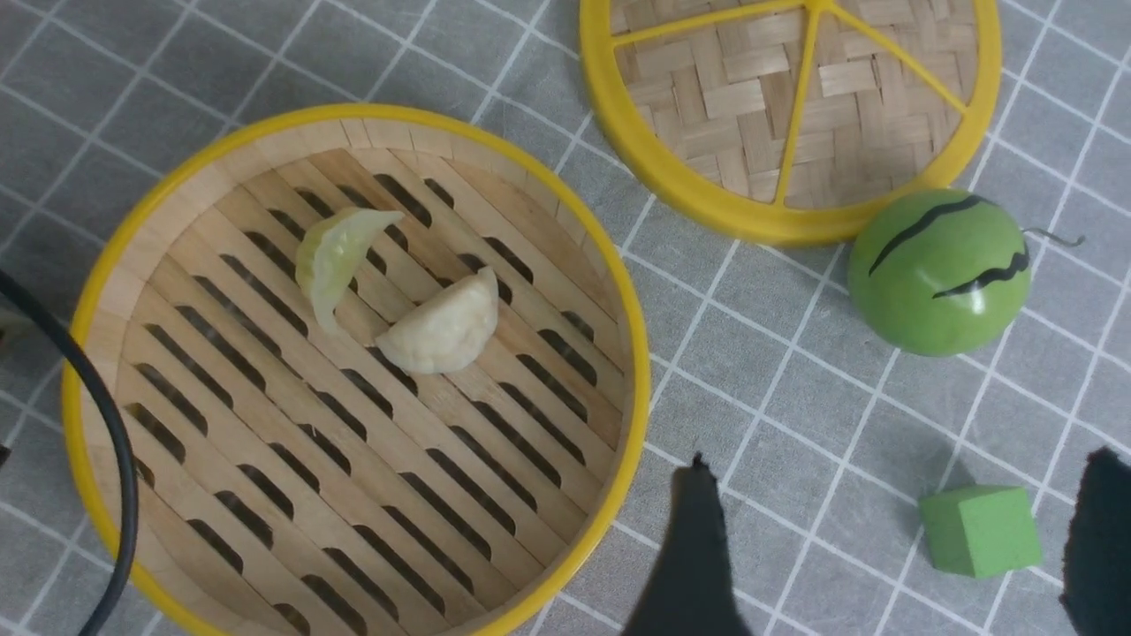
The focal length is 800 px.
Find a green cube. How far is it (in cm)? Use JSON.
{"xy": [983, 541], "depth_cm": 35.3}
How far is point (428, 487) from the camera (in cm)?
34.1
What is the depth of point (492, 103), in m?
0.403
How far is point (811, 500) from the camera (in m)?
0.383
